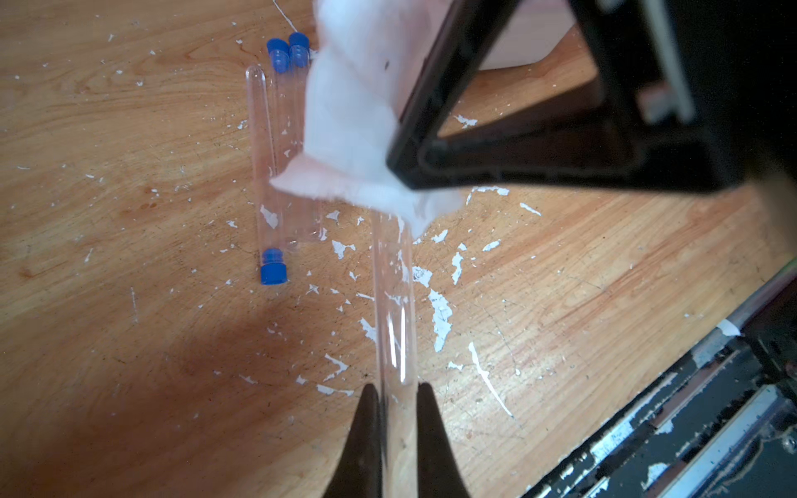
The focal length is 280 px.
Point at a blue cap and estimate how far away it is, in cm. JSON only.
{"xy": [272, 270], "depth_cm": 17.9}
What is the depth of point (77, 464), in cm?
15.2
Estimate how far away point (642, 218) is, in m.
0.244
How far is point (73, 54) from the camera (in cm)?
21.0
